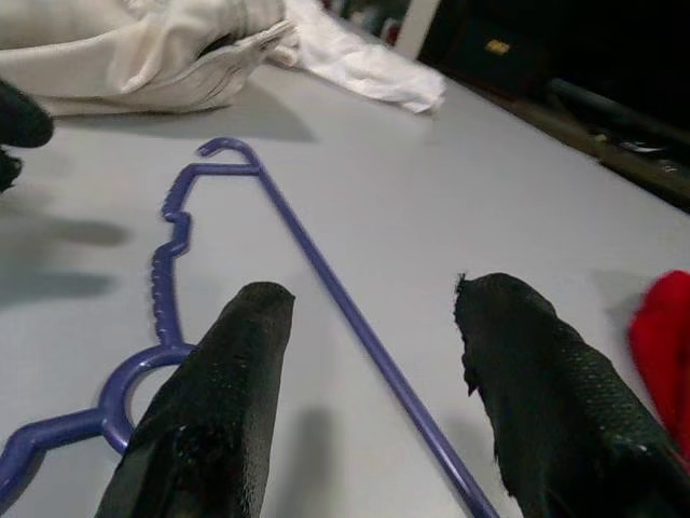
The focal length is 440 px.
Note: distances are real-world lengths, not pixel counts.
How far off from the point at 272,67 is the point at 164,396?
1.533ft

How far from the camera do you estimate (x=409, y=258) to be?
0.257m

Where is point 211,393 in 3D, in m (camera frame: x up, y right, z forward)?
(-0.020, -0.019, 0.063)

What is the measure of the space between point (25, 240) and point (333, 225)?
0.150 meters

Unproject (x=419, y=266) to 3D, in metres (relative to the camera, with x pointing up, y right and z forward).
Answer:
(-0.007, 0.045, 0.253)

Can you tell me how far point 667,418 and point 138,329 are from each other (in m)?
0.245

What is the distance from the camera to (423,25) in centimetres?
112.7

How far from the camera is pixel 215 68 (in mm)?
282

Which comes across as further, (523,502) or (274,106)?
(274,106)

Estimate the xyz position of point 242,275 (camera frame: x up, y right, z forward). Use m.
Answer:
(-0.010, -0.046, 0.201)

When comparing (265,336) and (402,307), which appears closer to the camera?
(265,336)

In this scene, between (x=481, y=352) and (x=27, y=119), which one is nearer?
(x=481, y=352)

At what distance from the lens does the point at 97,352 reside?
14.9cm

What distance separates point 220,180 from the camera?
0.852 ft

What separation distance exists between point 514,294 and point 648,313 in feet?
0.782

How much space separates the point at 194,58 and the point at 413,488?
259 mm

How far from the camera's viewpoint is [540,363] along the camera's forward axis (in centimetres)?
7.0

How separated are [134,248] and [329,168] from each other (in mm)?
162

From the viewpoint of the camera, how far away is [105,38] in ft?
0.774

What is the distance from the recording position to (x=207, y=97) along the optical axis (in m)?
0.302

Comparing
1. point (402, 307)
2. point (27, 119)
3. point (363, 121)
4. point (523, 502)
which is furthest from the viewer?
point (363, 121)

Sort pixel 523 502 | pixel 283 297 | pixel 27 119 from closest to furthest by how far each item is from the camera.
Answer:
pixel 523 502
pixel 283 297
pixel 27 119

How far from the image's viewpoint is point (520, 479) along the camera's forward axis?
73 mm
